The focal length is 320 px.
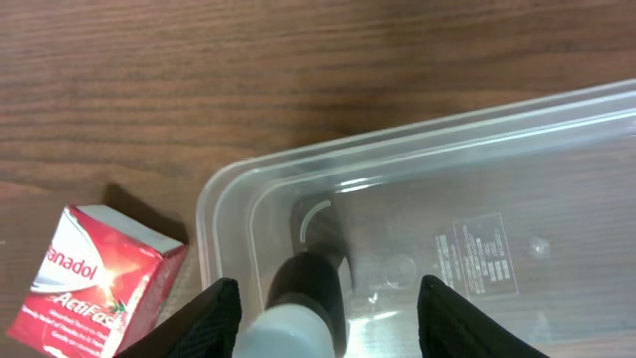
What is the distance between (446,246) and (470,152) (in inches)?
2.37

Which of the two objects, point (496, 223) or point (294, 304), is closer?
point (294, 304)

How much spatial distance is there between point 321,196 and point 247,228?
0.053m

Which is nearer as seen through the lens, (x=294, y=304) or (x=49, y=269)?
(x=294, y=304)

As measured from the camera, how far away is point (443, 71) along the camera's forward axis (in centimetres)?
20.9

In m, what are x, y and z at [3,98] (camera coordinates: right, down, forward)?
(-0.239, -0.061, 0.241)

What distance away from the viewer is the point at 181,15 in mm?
233

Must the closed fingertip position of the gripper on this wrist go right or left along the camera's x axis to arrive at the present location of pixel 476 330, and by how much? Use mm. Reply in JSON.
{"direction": "right", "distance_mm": 31}

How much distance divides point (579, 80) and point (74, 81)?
34.7cm

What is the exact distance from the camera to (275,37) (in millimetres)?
224

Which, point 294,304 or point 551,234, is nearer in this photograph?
point 294,304

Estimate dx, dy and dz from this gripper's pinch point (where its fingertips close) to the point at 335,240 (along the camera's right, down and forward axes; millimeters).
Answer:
(10, 5, 110)

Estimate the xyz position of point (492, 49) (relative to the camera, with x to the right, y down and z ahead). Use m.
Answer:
(0.111, -0.084, 0.207)

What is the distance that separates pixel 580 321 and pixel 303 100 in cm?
21.5

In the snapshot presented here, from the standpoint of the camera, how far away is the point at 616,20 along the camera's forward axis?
201mm

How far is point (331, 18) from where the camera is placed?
22.1cm

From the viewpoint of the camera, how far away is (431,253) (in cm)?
19.9

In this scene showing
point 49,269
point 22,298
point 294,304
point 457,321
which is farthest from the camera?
point 22,298

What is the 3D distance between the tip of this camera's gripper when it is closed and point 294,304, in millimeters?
17

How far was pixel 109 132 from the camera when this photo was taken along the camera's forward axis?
22.9cm

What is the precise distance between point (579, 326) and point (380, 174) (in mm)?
145

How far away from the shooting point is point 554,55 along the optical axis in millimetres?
203

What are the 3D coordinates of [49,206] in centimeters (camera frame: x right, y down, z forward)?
(-19.5, 1.9, 22.9)

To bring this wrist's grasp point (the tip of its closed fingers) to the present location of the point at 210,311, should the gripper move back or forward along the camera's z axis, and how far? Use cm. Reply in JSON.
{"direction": "back", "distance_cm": 2.1}

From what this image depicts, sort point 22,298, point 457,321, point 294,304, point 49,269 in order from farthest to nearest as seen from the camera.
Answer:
point 22,298 → point 49,269 → point 294,304 → point 457,321

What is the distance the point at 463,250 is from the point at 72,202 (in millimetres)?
268

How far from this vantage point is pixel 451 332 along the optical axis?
71 mm
